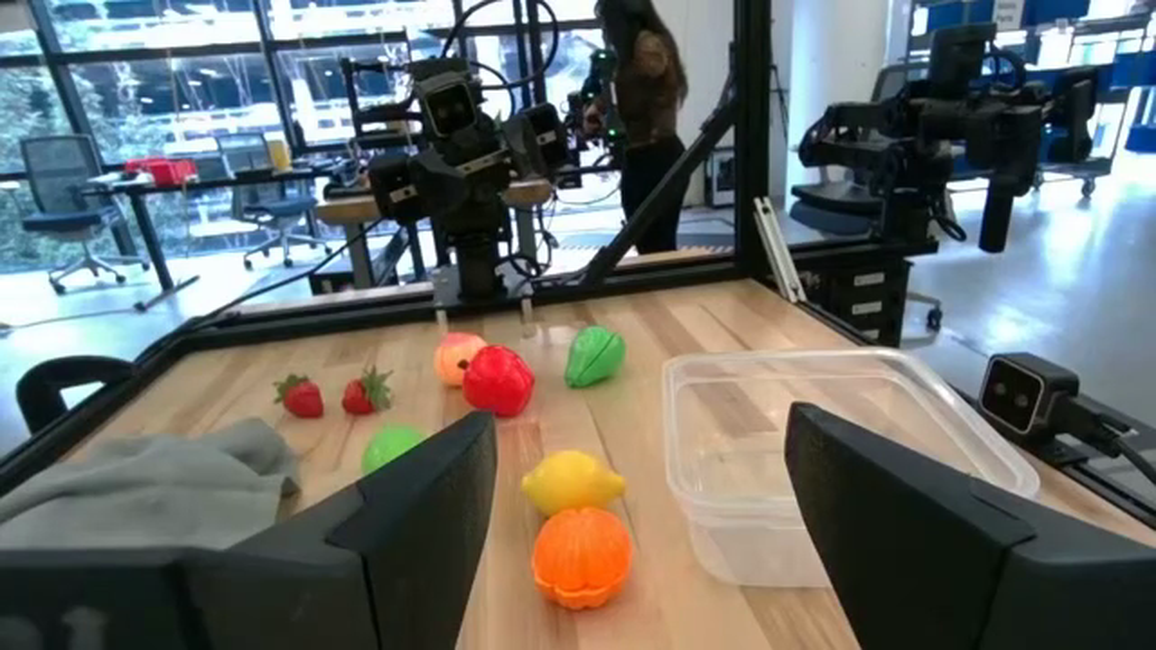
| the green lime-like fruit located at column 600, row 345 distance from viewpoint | 52.8 cm |
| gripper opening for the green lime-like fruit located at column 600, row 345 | 4.9 cm |
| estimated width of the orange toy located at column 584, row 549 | 5.0 cm |
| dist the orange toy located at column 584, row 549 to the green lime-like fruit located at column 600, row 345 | 25.4 cm |
